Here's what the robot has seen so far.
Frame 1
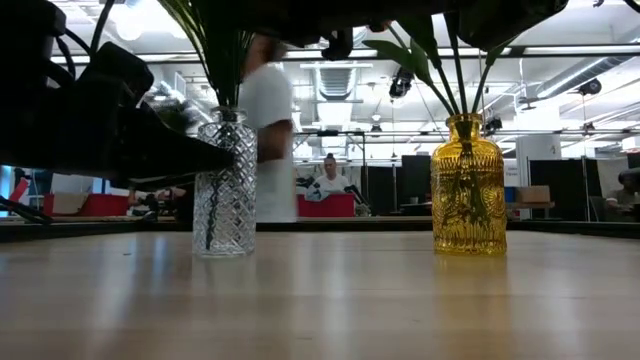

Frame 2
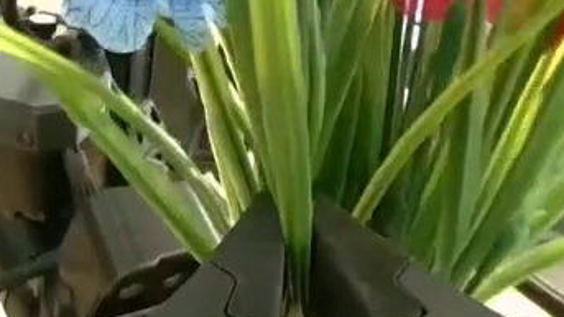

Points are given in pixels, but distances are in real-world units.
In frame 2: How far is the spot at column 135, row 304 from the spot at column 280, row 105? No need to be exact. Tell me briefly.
About 12 cm apart.
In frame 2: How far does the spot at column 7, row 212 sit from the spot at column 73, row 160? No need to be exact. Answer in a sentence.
I'd say 4 cm.
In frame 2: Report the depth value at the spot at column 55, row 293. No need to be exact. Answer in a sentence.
I'd say 20 cm.
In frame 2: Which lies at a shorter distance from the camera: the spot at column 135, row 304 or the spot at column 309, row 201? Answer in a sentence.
It looks like the spot at column 309, row 201 is nearer.
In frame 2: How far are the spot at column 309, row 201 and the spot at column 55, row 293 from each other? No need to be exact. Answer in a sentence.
It's about 14 cm.
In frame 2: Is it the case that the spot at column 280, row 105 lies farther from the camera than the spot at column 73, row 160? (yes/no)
no
